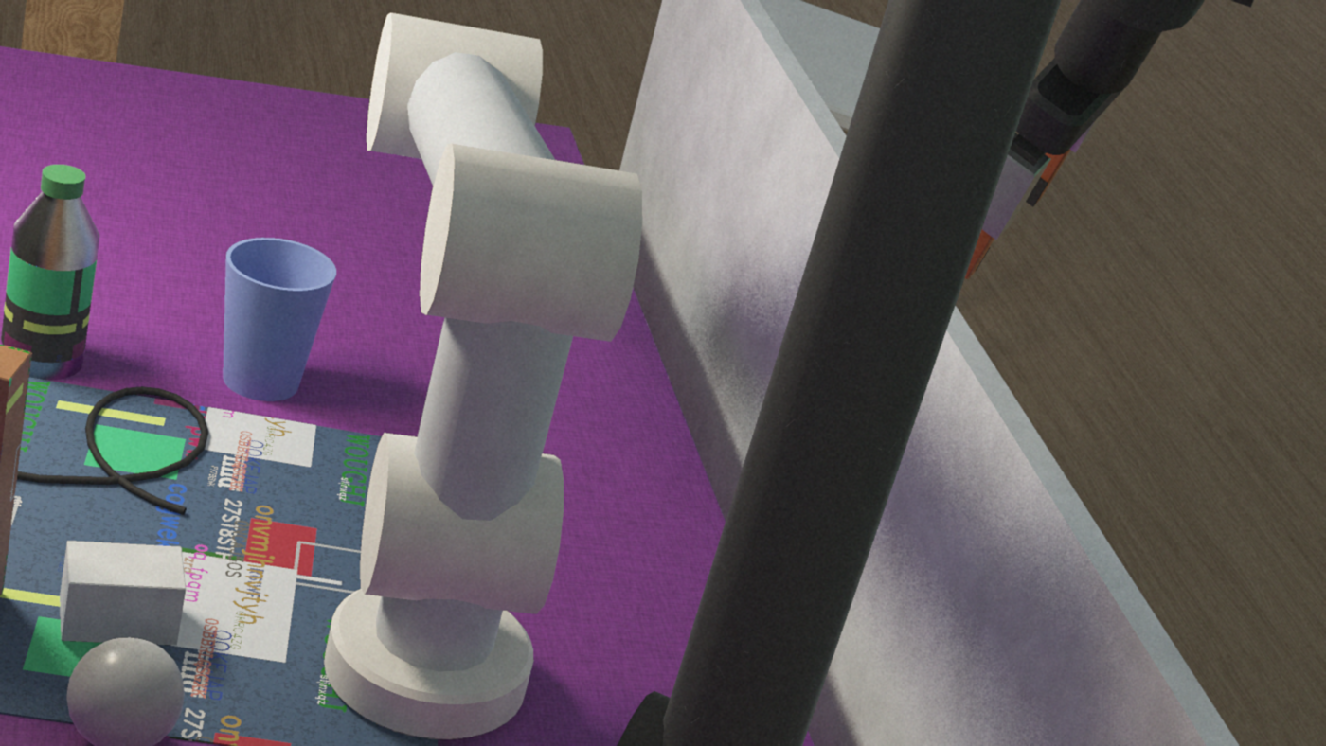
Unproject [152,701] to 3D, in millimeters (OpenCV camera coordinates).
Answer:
(-292, 188, 1264)

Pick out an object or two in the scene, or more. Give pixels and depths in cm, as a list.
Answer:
- bottle (52, 276): 159.0 cm

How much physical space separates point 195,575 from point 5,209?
52.7 centimetres

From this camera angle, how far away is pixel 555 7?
464.9 centimetres

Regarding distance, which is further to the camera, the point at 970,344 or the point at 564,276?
the point at 970,344

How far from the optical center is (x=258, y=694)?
1372mm

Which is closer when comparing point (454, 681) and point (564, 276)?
point (564, 276)

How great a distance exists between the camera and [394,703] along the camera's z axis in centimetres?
135.9

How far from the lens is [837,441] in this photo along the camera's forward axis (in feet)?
3.240

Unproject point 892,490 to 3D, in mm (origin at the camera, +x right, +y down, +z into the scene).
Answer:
(162, 83, 1556)

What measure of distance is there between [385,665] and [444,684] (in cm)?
3.9

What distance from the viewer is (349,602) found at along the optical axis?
141.9 cm

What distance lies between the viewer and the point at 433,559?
1.322 metres

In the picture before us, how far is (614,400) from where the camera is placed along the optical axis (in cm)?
181.1

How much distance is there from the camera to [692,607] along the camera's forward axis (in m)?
1.575

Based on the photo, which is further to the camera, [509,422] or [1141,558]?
[1141,558]

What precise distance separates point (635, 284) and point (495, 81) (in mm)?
775

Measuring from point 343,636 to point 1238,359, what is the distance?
2795 millimetres
